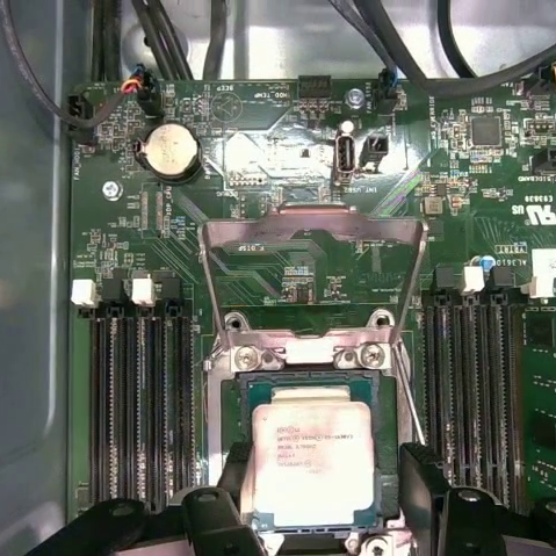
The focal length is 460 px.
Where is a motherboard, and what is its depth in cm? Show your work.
Pixel: (538, 337)
Endpoints: (368, 525), (379, 78)
Size in pixels = sqrt((379 - 368)^2 + (525 - 78)^2) = 447 px
True size ≈ 16.6 cm
Distance = focal length * true size / size in pixels = 460 * 16.6 / 447 = 17.1 cm
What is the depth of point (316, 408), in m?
0.164
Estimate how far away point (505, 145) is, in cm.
18.2
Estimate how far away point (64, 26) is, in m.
0.177
